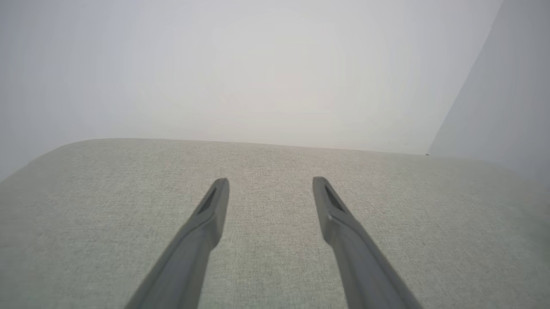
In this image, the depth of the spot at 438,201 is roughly 312 mm.
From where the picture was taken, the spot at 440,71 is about 594 mm away.
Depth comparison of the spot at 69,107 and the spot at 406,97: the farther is the spot at 406,97.
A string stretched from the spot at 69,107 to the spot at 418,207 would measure 778 mm.
